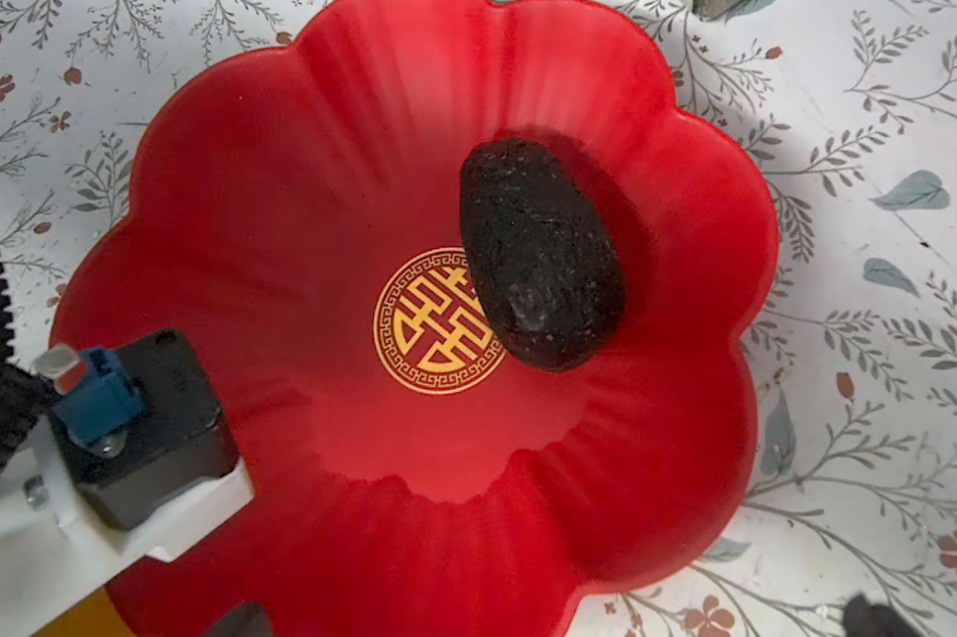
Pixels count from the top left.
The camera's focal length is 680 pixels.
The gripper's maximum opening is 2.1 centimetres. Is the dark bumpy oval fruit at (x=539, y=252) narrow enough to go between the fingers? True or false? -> False
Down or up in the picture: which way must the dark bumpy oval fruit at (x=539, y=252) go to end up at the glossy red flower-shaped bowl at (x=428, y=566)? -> down
